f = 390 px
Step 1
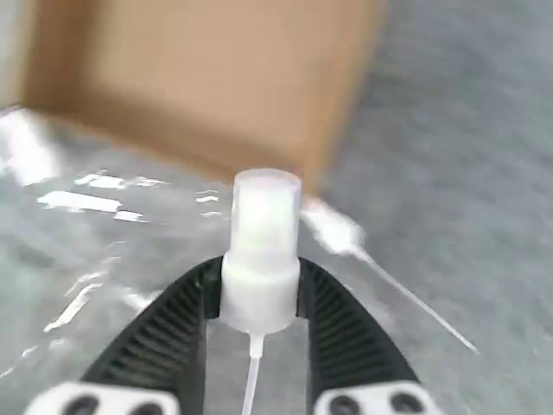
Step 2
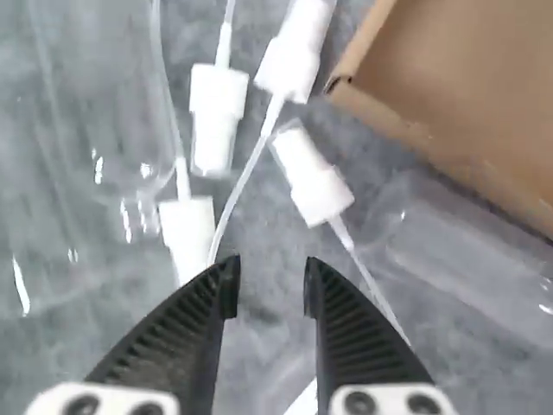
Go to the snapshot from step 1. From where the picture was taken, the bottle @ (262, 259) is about 0.118 metres away.
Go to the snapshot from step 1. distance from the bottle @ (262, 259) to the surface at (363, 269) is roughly 0.167 metres
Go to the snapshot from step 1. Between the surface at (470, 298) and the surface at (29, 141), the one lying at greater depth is the surface at (470, 298).
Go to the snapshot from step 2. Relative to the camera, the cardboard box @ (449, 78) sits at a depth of 0.195 metres.
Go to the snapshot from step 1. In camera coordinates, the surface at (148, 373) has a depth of 0.082 metres.
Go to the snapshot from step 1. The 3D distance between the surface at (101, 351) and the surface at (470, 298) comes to 0.262 metres.
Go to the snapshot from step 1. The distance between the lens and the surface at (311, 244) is 0.264 metres.
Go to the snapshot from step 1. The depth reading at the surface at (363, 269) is 0.270 metres.
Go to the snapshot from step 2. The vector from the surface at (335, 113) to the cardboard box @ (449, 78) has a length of 0.065 metres.
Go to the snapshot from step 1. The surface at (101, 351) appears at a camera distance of 0.269 metres.
